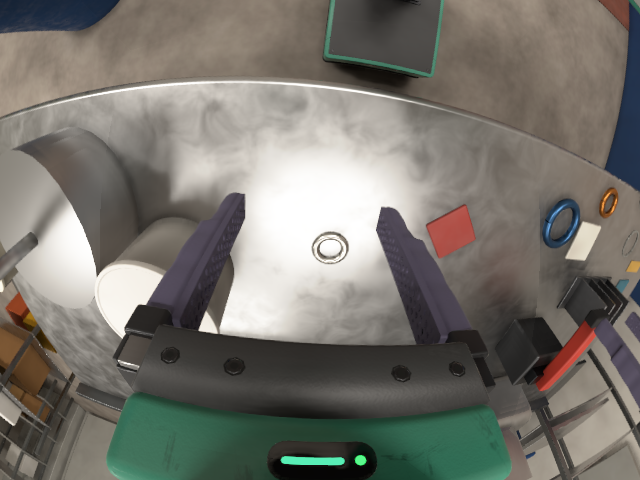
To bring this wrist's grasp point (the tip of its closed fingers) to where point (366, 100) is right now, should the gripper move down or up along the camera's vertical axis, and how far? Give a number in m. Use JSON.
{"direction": "up", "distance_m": 0.147}

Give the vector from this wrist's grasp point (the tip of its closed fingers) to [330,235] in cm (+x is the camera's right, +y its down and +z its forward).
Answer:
(1.9, 1.1, 21.4)

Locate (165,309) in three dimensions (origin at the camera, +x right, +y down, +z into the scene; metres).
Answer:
(-0.046, 0.021, 0.073)

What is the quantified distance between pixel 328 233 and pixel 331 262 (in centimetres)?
4.7

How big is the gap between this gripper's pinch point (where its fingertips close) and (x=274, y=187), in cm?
20.2

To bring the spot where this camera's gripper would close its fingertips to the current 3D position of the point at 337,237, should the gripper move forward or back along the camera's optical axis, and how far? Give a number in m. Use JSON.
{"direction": "forward", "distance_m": 0.215}

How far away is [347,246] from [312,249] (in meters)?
0.049

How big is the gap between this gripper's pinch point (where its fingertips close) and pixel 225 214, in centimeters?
5.4

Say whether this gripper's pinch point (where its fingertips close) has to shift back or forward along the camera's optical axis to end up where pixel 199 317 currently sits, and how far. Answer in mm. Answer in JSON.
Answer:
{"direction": "back", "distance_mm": 76}

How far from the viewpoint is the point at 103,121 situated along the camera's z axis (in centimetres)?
28.9

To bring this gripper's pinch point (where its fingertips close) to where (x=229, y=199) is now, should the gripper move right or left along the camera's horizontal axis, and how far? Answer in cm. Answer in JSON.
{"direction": "left", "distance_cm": 4.6}

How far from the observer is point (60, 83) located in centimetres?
89.3

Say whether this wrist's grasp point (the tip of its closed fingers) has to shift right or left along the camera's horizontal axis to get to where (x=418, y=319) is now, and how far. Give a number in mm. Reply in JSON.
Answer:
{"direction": "right", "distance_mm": 41}

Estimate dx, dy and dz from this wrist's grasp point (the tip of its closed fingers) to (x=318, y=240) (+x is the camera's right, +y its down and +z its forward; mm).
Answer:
(2, 18, 217)

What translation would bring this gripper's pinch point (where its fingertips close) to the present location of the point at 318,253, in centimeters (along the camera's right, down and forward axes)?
(0.2, 3.6, 22.9)

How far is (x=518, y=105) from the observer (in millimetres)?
1061

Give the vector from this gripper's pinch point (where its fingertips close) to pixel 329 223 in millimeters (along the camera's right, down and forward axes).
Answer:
(18, -6, 217)

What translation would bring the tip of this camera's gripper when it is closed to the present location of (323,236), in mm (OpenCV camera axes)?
(9, 12, 215)

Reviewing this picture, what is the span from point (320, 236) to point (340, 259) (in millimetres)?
47

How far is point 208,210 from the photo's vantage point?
369 mm
